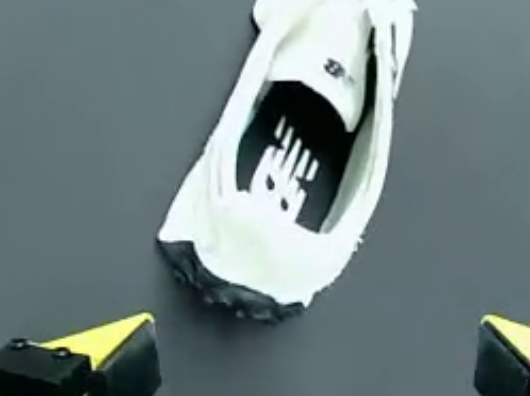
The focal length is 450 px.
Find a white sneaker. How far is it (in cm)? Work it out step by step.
Position in the image: (345, 30)
Opposite edges: (240, 77), (391, 141)
Size in the image = √((391 − 240)² + (141 − 77)²) = 164 px
Real size ≈ 7.8 cm
Distance from the camera = focal length × real size ÷ size in the image = 450 × 7.8 ÷ 164 = 21.4 cm
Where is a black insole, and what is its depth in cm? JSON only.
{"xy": [294, 118], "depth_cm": 24.6}
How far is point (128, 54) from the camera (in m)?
0.264
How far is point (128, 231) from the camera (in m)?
0.232
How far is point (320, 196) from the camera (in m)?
0.237
